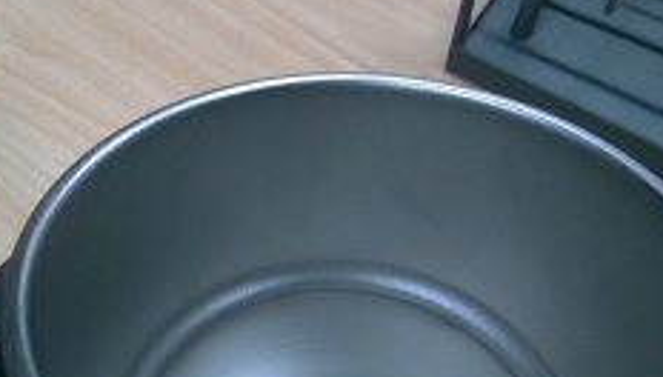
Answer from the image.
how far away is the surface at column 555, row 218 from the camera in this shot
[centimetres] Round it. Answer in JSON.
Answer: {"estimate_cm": 9}
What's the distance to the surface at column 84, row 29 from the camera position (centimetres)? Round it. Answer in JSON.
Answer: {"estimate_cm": 27}
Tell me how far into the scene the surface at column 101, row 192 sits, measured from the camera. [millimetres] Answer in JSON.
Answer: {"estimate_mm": 79}
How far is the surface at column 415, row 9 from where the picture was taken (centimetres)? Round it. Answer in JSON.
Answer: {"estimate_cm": 28}
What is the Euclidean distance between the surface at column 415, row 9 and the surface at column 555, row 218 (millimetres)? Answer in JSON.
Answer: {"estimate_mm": 207}
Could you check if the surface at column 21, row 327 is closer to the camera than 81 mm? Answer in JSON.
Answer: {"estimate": true}
